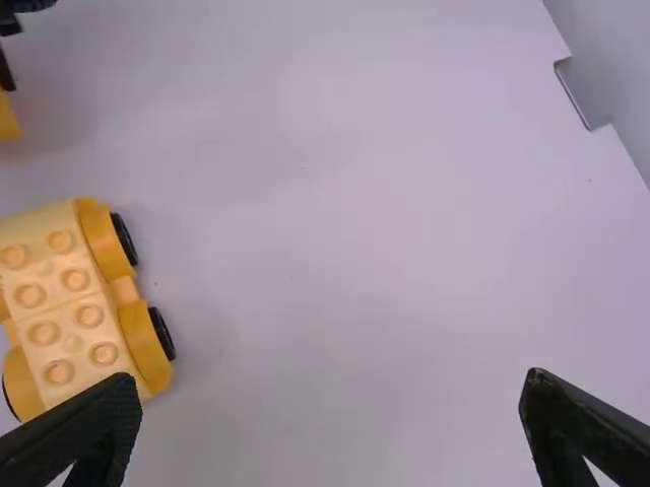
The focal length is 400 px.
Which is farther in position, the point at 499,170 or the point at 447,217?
the point at 499,170

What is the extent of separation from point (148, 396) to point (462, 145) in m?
0.246

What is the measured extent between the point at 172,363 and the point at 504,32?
13.55 inches

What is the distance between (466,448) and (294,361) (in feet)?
0.380

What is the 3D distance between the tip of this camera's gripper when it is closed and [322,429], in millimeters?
130

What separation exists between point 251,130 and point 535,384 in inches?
7.86

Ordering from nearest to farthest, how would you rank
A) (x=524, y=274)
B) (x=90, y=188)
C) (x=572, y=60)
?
1. (x=90, y=188)
2. (x=524, y=274)
3. (x=572, y=60)

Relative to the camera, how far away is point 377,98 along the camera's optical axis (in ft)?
0.877

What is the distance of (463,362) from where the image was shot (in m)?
0.243

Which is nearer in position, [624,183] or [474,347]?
[474,347]

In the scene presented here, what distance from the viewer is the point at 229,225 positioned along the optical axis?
21.9 centimetres

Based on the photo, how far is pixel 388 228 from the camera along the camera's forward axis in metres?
0.248

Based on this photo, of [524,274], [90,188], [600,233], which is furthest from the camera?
[600,233]

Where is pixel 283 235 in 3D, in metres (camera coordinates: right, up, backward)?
(-0.024, 0.007, -0.227)

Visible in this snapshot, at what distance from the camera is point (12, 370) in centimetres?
15.0

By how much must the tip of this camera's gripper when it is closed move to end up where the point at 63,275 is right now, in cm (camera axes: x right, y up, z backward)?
(-10.4, 2.4, -6.0)

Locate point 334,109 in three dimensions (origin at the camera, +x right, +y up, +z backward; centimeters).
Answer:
(0.5, 8.9, -25.6)

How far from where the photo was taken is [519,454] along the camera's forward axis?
0.240 m

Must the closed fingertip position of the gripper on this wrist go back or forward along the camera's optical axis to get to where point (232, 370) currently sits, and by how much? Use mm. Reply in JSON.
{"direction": "forward", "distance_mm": 108}

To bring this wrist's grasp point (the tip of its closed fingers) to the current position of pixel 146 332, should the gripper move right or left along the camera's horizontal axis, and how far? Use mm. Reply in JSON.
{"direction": "left", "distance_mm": 76}

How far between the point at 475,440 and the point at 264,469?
0.410ft

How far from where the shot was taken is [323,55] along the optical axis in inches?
10.32

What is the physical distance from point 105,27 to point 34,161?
8.8 centimetres

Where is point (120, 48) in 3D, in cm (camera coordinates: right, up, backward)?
(-11.6, 11.3, -22.3)

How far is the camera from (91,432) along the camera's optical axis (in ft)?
0.253

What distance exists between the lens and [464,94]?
29.2cm

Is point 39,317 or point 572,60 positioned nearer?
point 39,317
